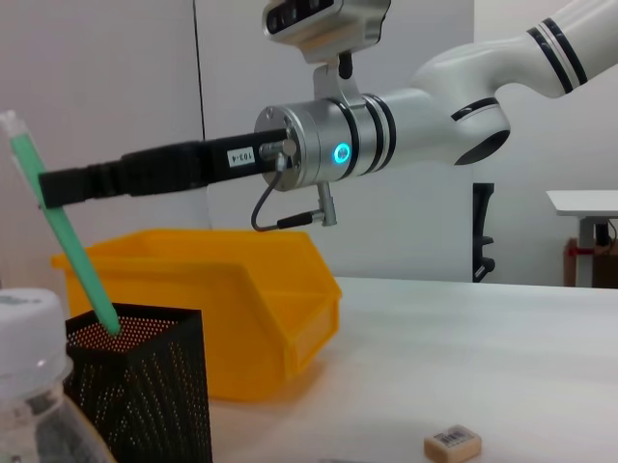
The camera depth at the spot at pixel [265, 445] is 42.0 cm.
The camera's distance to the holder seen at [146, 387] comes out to 31.5 cm.
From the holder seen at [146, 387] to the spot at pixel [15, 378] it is 19.2 cm.
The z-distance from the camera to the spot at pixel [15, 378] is 13.0 cm.
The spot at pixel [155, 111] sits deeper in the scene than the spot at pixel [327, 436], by 36.5 cm.
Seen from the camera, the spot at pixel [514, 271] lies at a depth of 240.0 cm.
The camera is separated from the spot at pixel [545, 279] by 238.8 cm.
